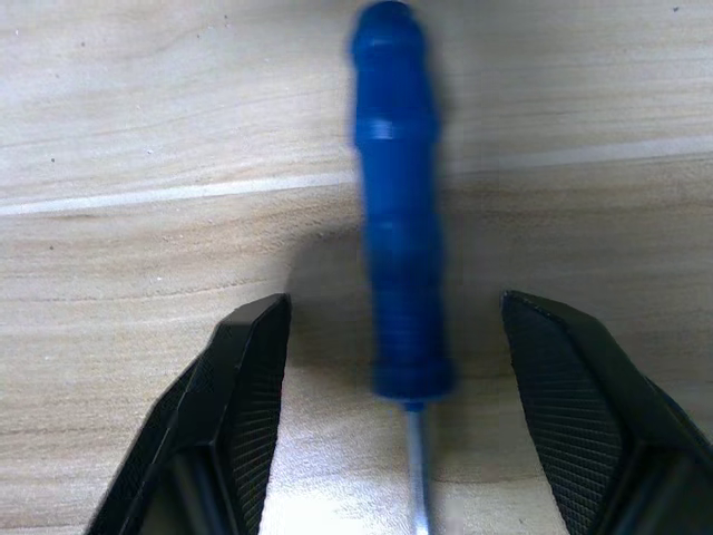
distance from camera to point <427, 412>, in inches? About 3.9 in.
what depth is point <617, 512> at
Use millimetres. About 61 mm.
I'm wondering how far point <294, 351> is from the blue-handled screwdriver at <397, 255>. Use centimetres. Best guess: 3.5 cm.
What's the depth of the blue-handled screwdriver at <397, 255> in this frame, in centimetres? Roughly 9.5 cm.
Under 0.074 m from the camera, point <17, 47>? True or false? false
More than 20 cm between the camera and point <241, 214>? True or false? false
